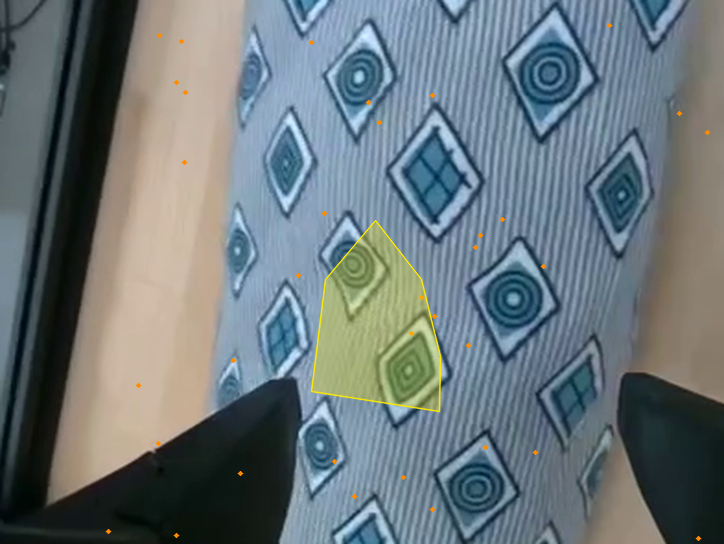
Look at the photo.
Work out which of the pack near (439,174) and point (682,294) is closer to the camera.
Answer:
pack near (439,174)
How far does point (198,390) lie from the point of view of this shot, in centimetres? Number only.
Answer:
25.1
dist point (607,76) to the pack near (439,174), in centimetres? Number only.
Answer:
3.8
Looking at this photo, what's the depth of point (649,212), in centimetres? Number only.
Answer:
12.3
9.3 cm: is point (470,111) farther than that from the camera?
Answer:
Yes.
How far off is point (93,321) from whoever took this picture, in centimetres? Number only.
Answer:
29.1
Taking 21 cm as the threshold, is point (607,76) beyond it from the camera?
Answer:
No.
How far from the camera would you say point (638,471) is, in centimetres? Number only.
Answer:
9.5
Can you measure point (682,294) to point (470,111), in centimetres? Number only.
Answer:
7.9
